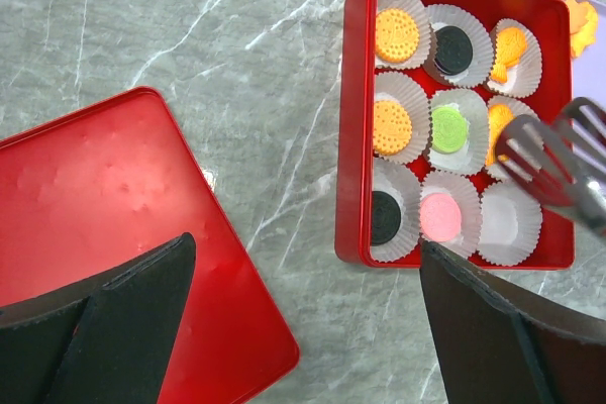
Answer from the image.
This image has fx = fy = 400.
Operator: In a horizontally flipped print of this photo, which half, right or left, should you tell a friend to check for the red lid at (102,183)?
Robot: Right.
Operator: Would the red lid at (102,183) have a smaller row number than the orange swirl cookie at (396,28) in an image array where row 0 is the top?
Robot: No.
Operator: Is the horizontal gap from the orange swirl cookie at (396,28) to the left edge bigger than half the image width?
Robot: Yes.
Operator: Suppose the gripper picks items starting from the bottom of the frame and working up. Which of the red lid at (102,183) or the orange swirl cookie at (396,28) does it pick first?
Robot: The red lid.
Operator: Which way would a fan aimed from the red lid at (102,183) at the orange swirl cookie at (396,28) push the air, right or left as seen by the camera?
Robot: Right.
